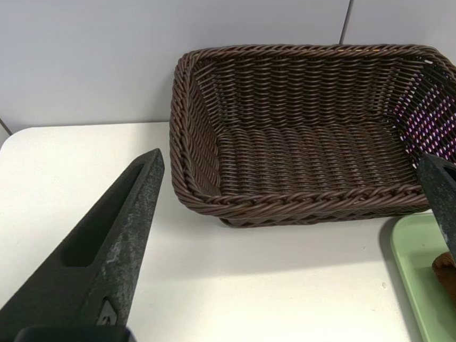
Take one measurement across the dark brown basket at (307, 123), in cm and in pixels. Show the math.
True span ≈ 18.7 cm
Edges: (338, 45), (346, 219)
Apparent span = sqrt((346 - 338)^2 + (219 - 45)^2) = 174 px
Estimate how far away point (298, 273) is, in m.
0.328
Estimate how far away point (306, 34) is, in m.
0.363
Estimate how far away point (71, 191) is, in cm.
37.1
